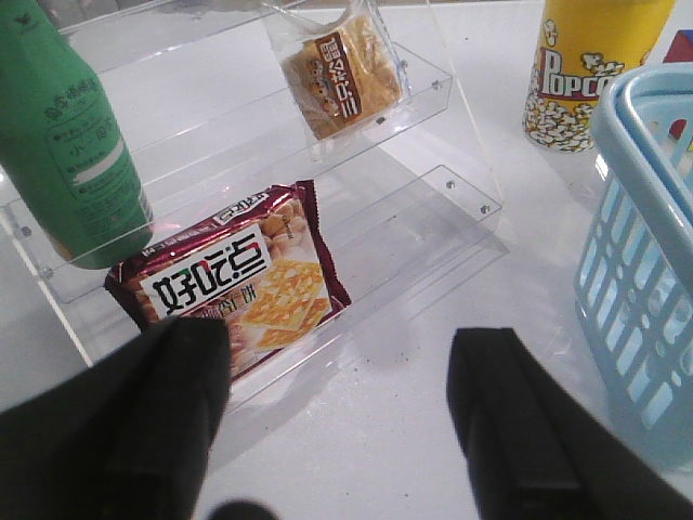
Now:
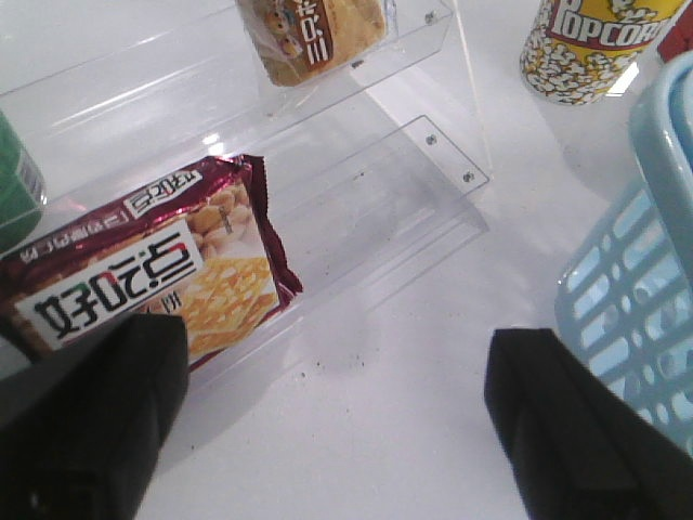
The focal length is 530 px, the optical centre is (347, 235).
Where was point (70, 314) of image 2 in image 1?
[177, 294]
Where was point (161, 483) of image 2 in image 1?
[241, 460]
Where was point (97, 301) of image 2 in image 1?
[196, 285]
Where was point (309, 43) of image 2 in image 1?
[342, 102]
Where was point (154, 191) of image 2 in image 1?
[234, 208]
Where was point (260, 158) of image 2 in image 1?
[311, 181]
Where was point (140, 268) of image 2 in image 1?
[226, 260]
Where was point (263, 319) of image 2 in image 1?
[320, 322]
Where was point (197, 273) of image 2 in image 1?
[267, 270]
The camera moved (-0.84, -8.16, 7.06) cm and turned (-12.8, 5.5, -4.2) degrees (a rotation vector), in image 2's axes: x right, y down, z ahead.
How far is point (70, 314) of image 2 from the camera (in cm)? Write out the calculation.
Match in image 1: (177, 294)
Lens distortion: small
Corrected for the turn = (177, 294) rotated by (12.8, -5.5, 4.2) degrees = (119, 160)
Parallax in y = 160 − 314 = -154 px
Pixels from centre = 160 − 235 = -75 px
Depth = (focal length × move down − pixels from centre × move ahead) / parallax = (530 × (-8.16) − (-75) × 7.06) / (-154) = (-4324.8 − (-529.5)) / (-154) = -3795.3 / (-154) = 24.6 cm
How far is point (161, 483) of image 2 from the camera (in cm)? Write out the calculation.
Match in image 1: (241, 460)
Lens distortion: small
Corrected for the turn = (241, 460) rotated by (12.8, -5.5, 4.2) degrees = (184, 324)
Parallax in y = 324 − 483 = -159 px
Pixels from centre = 324 − 235 = 89 px
Depth = (focal length × move down − pixels from centre × move ahead) / parallax = (530 × (-8.16) − 89 × 7.06) / (-159) = (-4324.8 − 628.34) / (-159) = -4953.14 / (-159) = 31.2 cm
